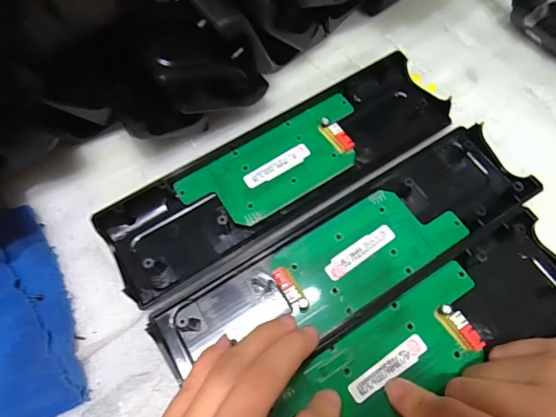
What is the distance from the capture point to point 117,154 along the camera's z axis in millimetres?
288

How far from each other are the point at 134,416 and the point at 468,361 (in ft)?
0.609

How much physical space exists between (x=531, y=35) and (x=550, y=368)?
0.263 metres

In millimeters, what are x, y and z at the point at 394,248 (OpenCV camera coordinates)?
(71, 25, 238)

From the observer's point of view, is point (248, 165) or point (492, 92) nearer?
point (248, 165)

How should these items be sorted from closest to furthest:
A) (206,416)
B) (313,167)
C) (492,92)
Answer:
(206,416) < (313,167) < (492,92)

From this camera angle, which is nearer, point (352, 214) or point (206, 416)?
point (206, 416)

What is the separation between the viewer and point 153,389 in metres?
0.221

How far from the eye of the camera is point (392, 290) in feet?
0.749

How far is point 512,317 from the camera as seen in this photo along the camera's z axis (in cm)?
24.8

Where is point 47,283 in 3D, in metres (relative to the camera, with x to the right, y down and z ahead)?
(-0.145, 0.047, 0.244)

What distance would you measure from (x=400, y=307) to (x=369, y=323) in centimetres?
2.0

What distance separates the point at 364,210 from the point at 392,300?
5.8cm

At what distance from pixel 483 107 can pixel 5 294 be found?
350mm

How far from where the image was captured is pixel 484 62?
306 mm

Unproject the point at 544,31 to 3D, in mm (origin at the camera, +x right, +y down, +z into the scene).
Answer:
(205, -137, 299)

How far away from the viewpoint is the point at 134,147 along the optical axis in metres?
0.290

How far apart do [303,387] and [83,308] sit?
14.2 centimetres

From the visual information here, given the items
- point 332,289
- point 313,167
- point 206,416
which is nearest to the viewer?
point 206,416

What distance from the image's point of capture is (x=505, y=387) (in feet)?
0.558

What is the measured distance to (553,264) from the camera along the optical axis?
23.7cm

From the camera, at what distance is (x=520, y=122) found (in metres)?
0.281

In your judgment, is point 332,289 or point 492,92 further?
point 492,92
